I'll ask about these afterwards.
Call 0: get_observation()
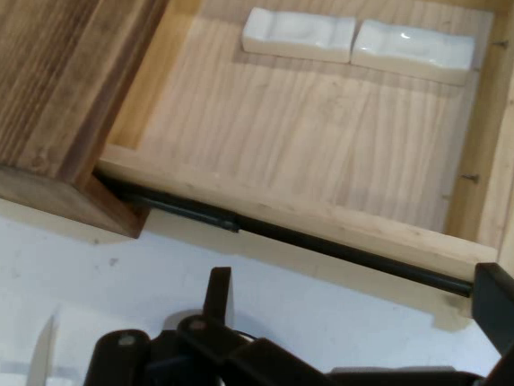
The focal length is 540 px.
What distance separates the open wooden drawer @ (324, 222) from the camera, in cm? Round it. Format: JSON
{"result_cm": 38}
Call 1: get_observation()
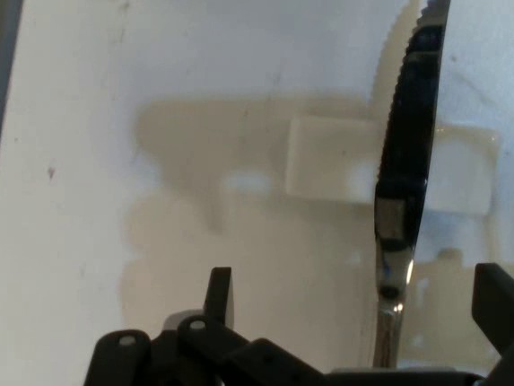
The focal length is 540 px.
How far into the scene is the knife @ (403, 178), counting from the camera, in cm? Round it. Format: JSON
{"result_cm": 19}
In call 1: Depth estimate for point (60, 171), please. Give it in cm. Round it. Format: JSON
{"result_cm": 24}
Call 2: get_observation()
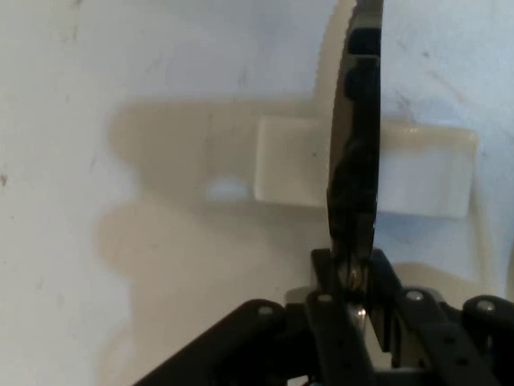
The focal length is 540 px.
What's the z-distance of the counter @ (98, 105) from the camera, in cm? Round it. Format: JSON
{"result_cm": 21}
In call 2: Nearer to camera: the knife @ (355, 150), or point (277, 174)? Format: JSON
{"result": "knife @ (355, 150)"}
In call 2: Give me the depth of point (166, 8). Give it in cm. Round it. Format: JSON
{"result_cm": 20}
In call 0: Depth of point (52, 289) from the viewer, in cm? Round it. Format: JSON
{"result_cm": 50}
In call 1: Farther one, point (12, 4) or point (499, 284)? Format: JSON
{"result": "point (12, 4)"}
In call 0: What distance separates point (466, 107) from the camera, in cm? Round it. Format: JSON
{"result_cm": 49}
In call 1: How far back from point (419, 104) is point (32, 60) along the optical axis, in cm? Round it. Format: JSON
{"result_cm": 5}
